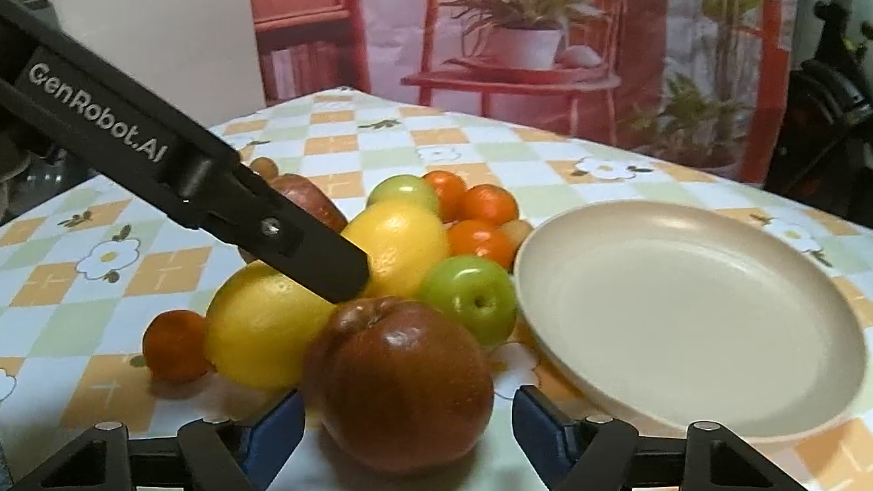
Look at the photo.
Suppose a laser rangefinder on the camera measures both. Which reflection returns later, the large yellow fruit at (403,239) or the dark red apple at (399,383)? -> the large yellow fruit
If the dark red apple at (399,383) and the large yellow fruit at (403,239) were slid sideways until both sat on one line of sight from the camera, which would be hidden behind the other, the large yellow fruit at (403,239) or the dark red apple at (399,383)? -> the large yellow fruit
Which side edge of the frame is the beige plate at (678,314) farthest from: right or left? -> left
